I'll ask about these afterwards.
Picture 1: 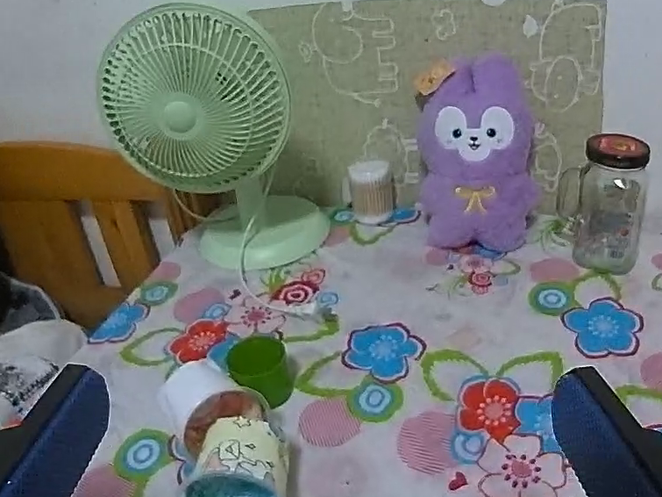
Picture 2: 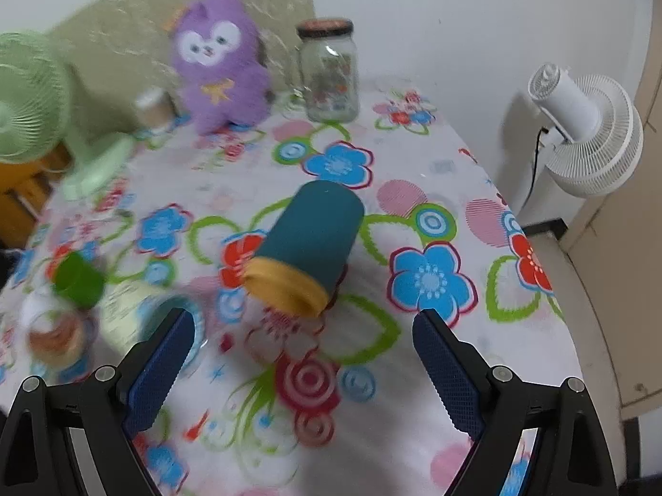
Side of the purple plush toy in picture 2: left.
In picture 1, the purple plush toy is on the right.
